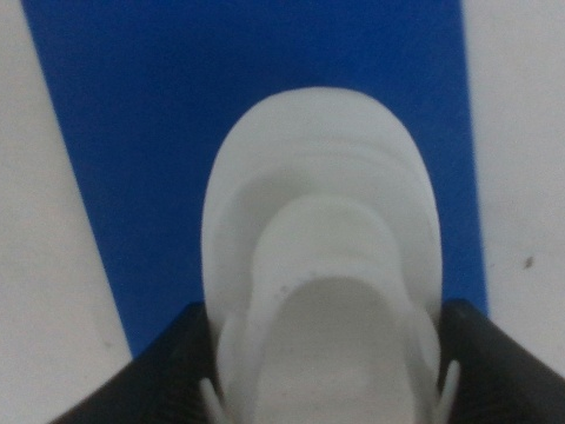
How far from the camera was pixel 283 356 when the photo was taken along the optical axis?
122 millimetres

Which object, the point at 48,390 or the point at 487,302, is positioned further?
the point at 48,390

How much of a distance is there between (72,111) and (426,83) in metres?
0.087

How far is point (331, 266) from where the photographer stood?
123mm

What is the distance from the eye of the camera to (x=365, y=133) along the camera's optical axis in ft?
0.421

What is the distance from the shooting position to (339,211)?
5.18 inches

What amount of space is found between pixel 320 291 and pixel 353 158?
0.034 meters

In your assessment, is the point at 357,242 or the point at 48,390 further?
the point at 48,390

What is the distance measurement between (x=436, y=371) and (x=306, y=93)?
0.073 meters

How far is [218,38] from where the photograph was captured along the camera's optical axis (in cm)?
12.5

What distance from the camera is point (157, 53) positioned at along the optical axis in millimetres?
127

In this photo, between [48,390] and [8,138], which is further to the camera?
[48,390]

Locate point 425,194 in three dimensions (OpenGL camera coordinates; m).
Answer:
(0.036, 0.004, -0.132)

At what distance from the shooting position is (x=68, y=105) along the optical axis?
0.136 meters

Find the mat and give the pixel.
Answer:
(168, 118)

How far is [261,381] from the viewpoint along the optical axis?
122 mm

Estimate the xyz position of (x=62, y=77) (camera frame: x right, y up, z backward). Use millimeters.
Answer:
(-53, 33, -133)

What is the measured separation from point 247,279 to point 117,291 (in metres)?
0.042
